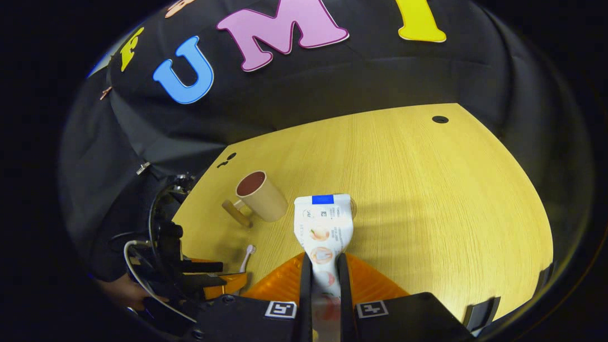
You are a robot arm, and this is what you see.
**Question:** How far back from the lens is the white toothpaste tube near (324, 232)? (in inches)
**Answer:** The camera is 5.1 inches from the white toothpaste tube near (324, 232).

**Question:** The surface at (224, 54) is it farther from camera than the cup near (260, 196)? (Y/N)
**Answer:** Y

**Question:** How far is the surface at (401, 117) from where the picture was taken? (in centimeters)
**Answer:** That's 53.1 centimeters.

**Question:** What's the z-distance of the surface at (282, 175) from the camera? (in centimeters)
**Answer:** That's 51.8 centimeters.

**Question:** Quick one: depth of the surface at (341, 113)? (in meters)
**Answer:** It's about 0.665 meters away.

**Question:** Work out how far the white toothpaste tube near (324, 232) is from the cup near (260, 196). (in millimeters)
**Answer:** Close to 229 millimeters.

